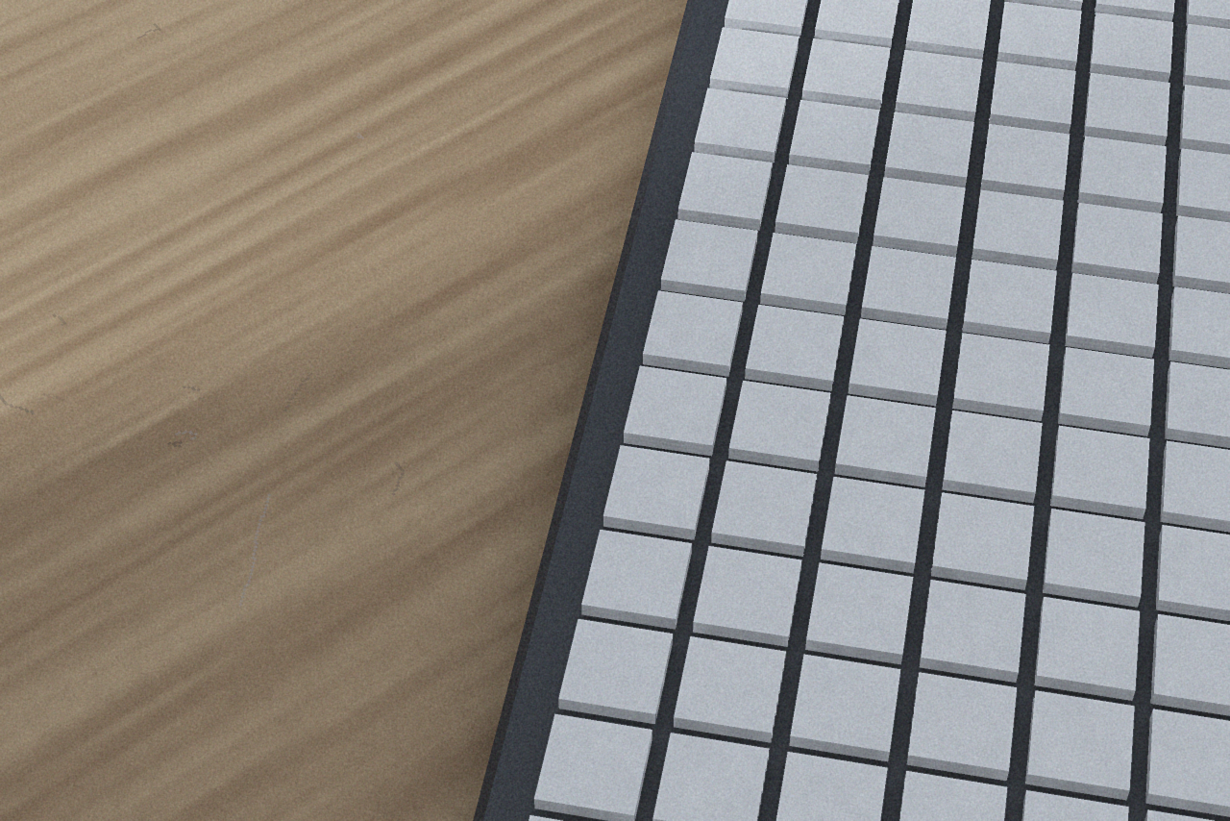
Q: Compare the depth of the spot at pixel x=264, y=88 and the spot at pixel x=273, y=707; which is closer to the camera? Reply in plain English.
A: The spot at pixel x=264, y=88 and the spot at pixel x=273, y=707 differ in depth, and the closer of them is the spot at pixel x=273, y=707.
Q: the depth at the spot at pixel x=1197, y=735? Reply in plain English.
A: In this image, the depth of the spot at pixel x=1197, y=735 is roughly 37.5 centimeters.
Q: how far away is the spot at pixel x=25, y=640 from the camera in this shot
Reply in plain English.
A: The spot at pixel x=25, y=640 is at a depth of 40.8 centimeters.
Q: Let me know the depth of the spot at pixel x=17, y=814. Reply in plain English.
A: Relative to the camera, the spot at pixel x=17, y=814 sits at a depth of 38.6 centimeters.
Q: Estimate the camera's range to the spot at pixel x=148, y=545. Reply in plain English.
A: The camera is separated from the spot at pixel x=148, y=545 by 42.1 centimeters.
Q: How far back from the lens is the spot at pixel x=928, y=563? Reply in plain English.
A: In this image, the depth of the spot at pixel x=928, y=563 is roughly 40.1 centimeters.
